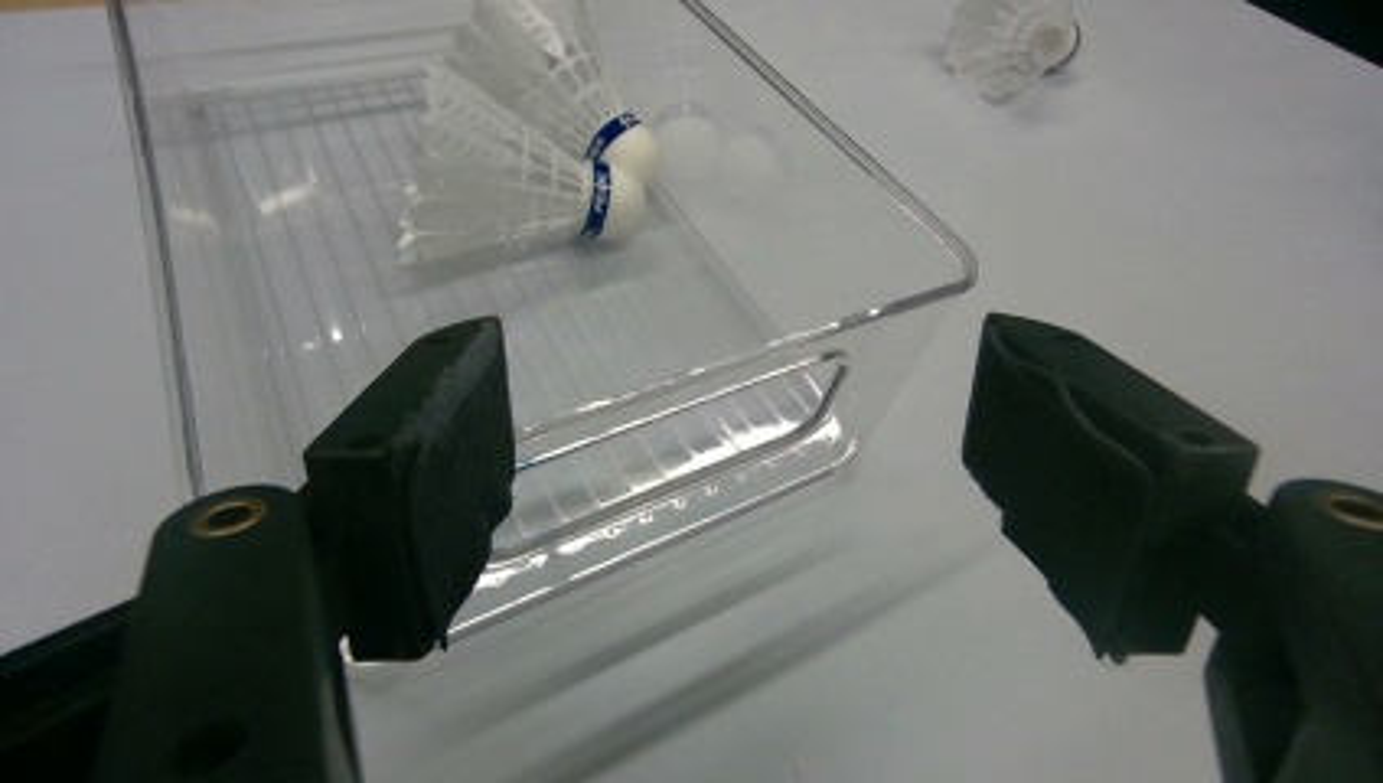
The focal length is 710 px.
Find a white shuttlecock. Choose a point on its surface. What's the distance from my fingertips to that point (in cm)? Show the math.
Where the fingertips would meet: at (723, 361), depth ≈ 10.8 cm
White shuttlecock: at (1016, 37), depth ≈ 38.5 cm
Forward = object depth − fingertip depth = 38.5 − 10.8 = 27.7 cm
Right of the fingertips ≈ 17.3 cm
Down from the fingertips ≈ -19.0 cm
Straight-line distance = √(forward² + right² + down²) = √(27.7² + 17.3² + (-19.0)²) = 37.8 cm
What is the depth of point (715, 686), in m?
0.170
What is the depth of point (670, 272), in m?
0.256
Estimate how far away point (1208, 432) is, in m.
0.072
